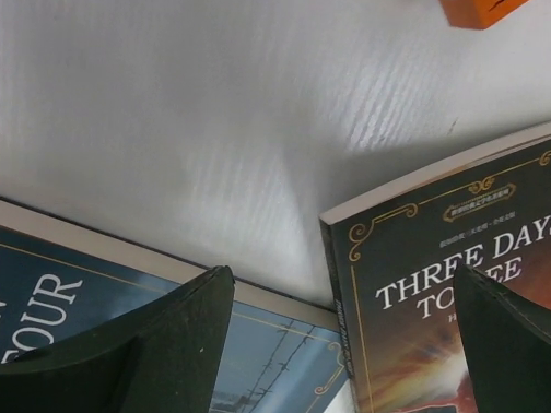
<question>Starting at the blue book at (60, 279) in the picture, which direction, right or left, leads horizontally to the dark paperback at (500, 208)?</question>
<answer>Right.</answer>
<question>From the camera's view, which side of the blue book at (60, 279) faces away from the dark paperback at (500, 208), left or right, so a sideways reach there won't hit the dark paperback at (500, 208)?</question>
<answer>Left.</answer>
